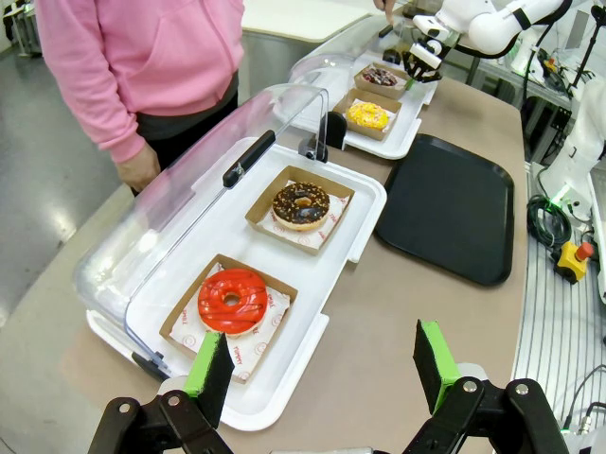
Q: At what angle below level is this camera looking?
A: ~52 degrees
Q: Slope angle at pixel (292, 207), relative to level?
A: ~1 degree
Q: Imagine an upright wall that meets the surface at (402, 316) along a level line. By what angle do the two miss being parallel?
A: ~90 degrees
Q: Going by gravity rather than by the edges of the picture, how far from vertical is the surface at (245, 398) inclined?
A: ~86 degrees
